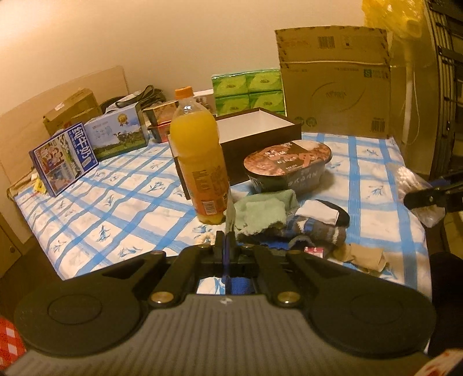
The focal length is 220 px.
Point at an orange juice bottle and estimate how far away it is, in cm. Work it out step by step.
Location: (200, 159)
Opposite edges: (176, 161), (222, 151)
Size in pixels = sqrt((222 - 176)^2 + (161 - 151)^2) = 47 px
Real size: about 8.8 cm
Distance from the camera = focal length * real size / size in pixels = 220 * 8.8 / 47 = 41.2 cm
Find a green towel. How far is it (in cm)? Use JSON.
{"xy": [260, 211], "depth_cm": 35.9}
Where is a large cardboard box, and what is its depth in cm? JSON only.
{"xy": [336, 81], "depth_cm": 61.1}
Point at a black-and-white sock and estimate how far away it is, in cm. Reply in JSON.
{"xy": [321, 214], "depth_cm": 35.3}
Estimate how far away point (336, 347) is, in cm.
3.6
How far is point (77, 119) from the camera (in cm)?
113.0
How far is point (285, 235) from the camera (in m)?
0.331
